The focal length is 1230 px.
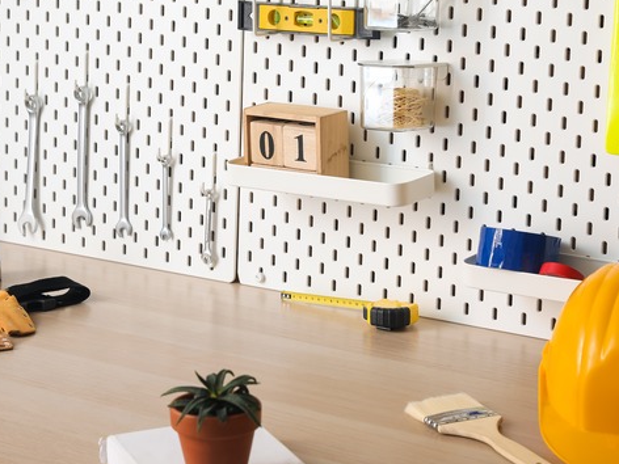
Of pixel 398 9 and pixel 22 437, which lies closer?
pixel 22 437

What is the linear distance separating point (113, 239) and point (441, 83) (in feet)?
2.22

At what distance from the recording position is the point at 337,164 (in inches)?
72.4

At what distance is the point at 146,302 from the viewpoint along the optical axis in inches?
75.0

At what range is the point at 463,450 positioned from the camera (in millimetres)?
1360

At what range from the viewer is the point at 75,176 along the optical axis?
2175 mm

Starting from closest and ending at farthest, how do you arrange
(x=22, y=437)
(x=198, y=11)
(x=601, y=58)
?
(x=22, y=437) < (x=601, y=58) < (x=198, y=11)

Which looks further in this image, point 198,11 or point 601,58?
point 198,11

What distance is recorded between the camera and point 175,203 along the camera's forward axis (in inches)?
81.6

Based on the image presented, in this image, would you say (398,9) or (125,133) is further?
(125,133)

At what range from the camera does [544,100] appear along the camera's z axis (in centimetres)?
174

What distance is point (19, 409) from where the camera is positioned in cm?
143

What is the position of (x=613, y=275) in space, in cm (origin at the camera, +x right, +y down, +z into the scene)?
(34, 5, 140)

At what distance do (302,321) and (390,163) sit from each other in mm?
275

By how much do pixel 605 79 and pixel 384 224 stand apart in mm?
396

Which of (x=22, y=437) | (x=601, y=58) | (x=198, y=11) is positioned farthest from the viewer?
(x=198, y=11)

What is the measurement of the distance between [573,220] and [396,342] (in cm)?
30

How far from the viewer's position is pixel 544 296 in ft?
5.44

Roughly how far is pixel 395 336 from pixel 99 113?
70cm

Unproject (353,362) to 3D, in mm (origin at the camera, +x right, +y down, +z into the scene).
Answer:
(58, 174, 1651)

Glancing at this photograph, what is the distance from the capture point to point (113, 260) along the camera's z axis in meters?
2.15

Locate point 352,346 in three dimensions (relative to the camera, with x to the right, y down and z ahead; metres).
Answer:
(0.06, 0.16, 1.72)

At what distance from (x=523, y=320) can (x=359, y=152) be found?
0.35m
